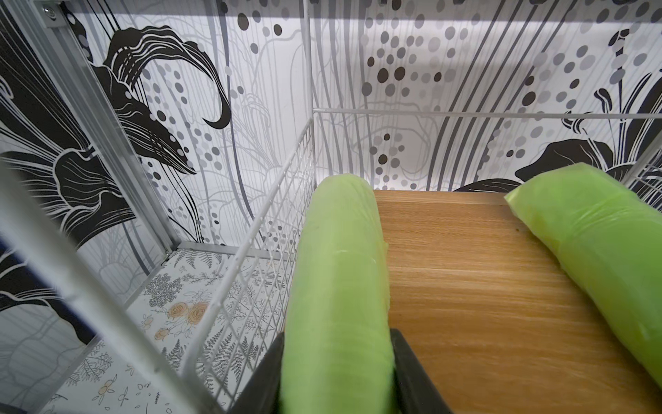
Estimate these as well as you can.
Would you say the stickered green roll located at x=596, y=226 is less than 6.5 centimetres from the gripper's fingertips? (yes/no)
no

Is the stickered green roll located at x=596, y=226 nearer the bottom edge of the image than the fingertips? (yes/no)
no

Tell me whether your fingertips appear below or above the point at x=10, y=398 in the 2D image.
above

